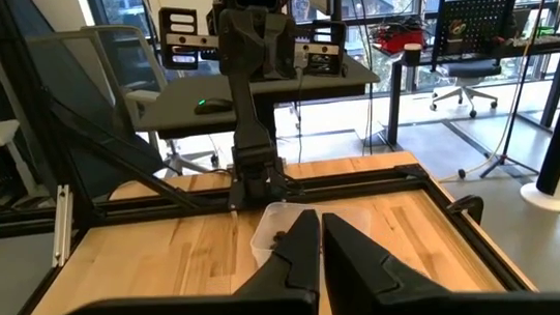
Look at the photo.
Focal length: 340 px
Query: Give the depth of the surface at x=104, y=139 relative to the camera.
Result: Maybe 657 mm.
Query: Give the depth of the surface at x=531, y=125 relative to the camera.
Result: Maybe 2934 mm.
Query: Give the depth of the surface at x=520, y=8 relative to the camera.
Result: Maybe 2118 mm.
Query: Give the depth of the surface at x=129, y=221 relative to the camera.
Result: Maybe 716 mm.
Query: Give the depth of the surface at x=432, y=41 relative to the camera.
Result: Maybe 2356 mm.
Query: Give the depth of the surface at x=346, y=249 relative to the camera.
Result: Maybe 76 mm.
